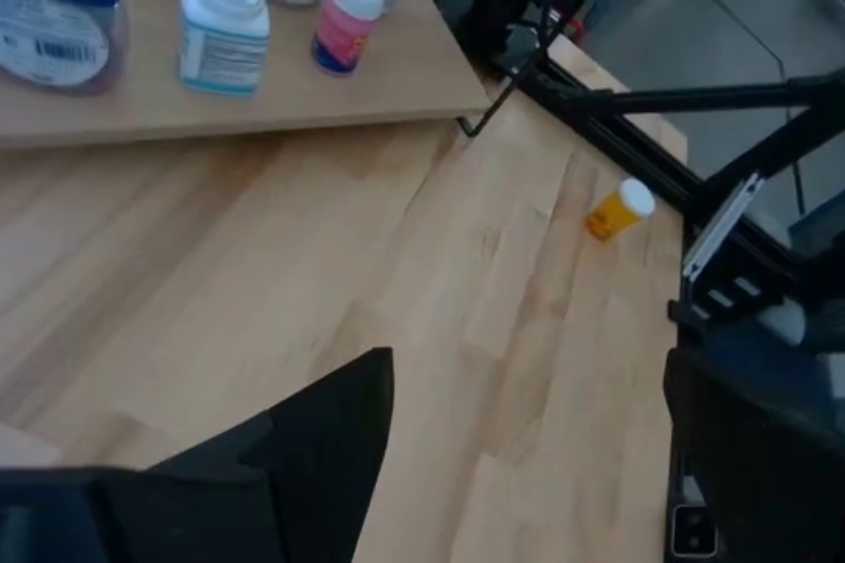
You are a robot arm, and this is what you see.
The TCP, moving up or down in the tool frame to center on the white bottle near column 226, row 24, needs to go 101 millimetres up.
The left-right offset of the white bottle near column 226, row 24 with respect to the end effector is 171 millimetres left.
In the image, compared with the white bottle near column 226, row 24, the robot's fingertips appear lower.
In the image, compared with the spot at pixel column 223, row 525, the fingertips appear higher.
